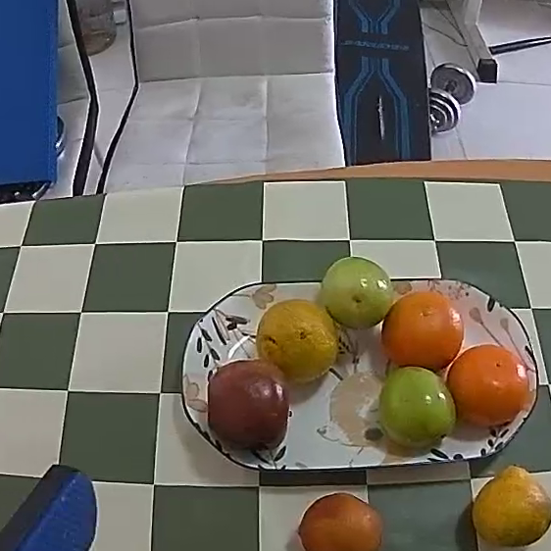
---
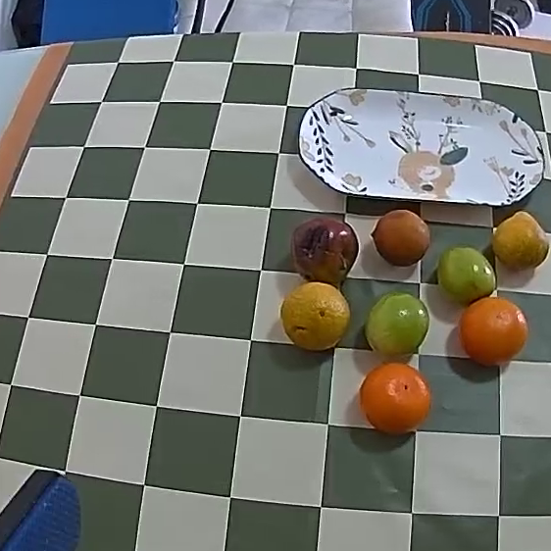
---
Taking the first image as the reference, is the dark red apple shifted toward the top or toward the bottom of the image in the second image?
toward the top
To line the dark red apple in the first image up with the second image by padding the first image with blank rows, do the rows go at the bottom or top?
bottom
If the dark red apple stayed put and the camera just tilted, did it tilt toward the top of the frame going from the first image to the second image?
no
